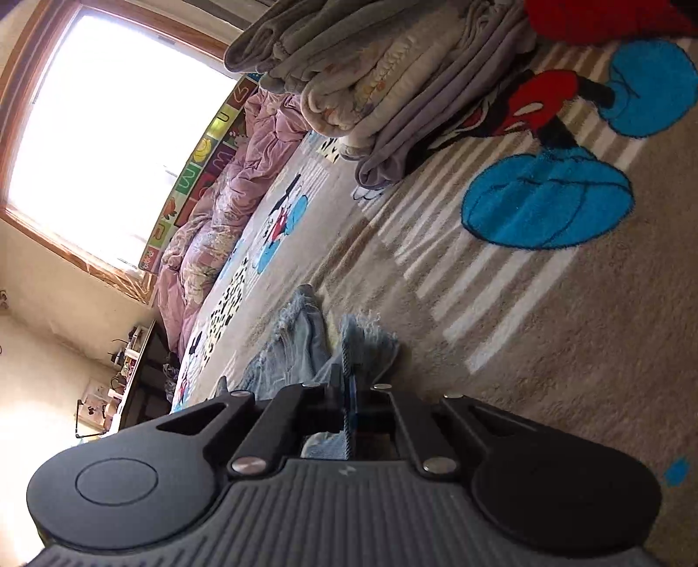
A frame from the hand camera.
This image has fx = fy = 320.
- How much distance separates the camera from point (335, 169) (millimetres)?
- ~496 millimetres.
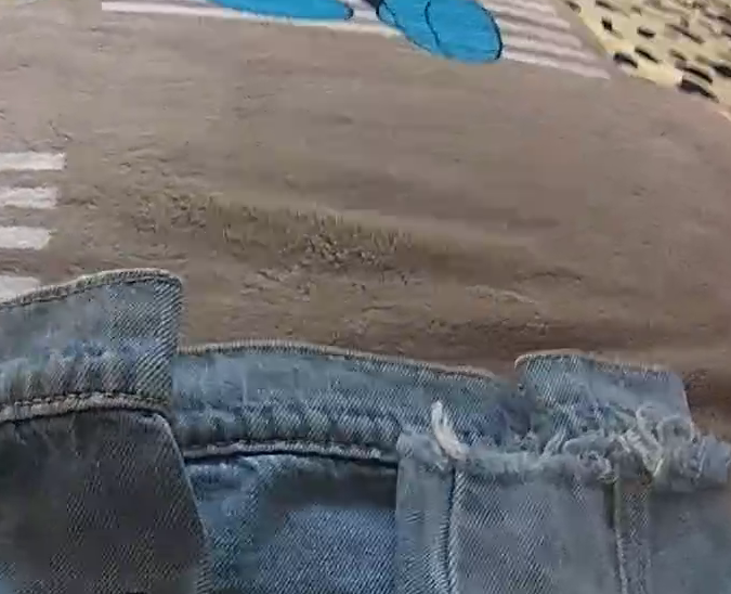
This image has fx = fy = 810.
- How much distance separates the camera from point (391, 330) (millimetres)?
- ~252 millimetres.
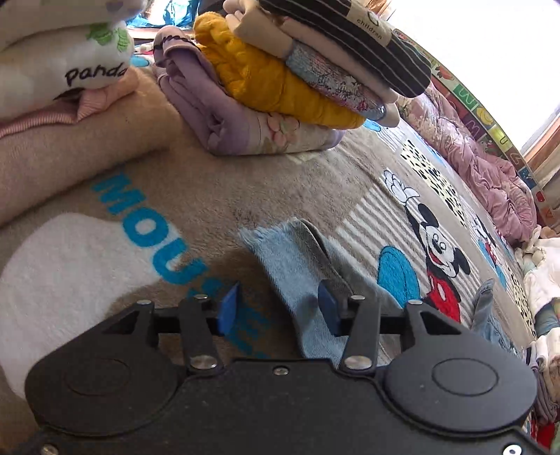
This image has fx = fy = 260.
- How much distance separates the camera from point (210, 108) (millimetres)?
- ~210 millimetres.
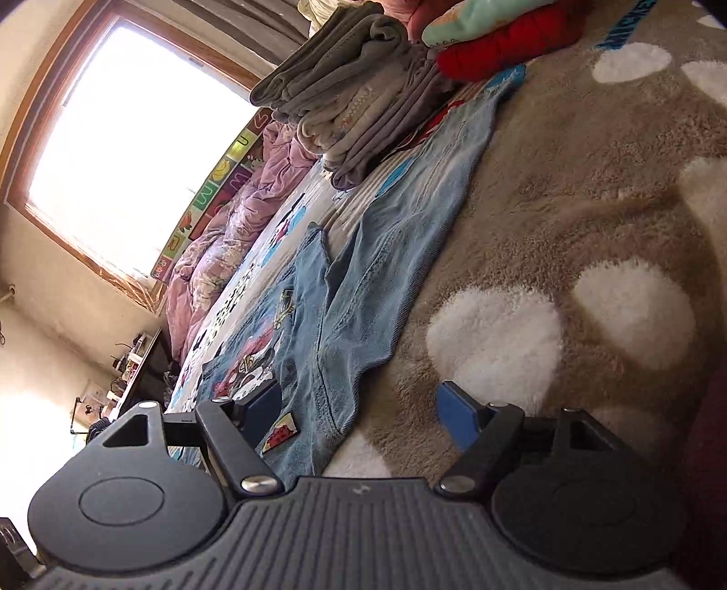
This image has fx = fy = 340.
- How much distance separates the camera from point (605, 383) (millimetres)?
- ~87 millimetres.
